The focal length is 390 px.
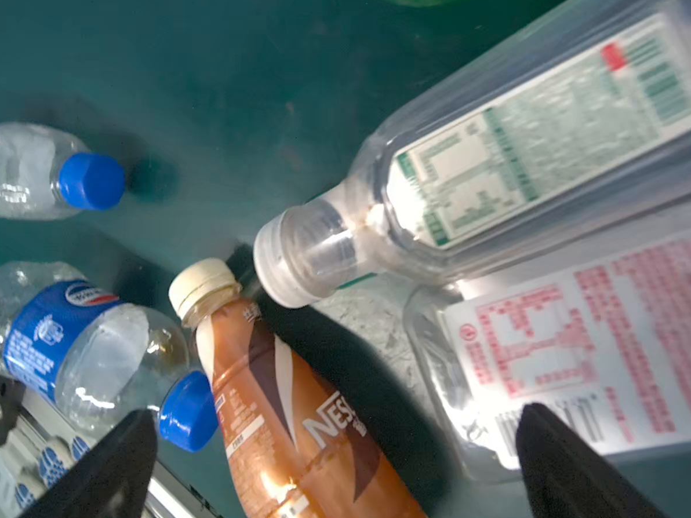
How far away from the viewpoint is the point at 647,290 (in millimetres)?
116

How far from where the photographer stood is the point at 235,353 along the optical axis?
18.1 centimetres

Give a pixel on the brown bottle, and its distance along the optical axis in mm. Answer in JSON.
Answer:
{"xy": [308, 447], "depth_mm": 163}

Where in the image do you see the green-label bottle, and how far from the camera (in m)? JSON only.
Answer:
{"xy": [548, 139], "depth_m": 0.102}

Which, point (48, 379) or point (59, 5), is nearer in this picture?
point (48, 379)

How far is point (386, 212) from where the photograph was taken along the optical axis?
129 mm

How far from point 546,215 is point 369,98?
3.90 inches

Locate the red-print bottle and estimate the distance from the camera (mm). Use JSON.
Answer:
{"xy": [657, 331], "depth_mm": 117}

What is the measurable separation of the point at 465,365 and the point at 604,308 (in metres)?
0.044

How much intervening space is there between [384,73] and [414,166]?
0.077 meters

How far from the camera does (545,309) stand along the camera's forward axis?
12.6 centimetres

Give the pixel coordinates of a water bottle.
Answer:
[6, 170]

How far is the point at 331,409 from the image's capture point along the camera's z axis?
0.176 metres

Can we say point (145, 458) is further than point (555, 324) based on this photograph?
No

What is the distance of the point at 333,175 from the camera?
7.45 inches

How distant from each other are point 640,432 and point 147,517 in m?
0.273

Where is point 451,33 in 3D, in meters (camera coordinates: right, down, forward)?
(0.045, -0.091, 0.161)

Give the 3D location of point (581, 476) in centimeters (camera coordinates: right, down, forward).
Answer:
(4.3, 3.6, 7.9)

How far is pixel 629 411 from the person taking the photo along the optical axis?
0.124 meters

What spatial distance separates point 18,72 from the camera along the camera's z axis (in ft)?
0.833

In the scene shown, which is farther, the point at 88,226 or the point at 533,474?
the point at 88,226
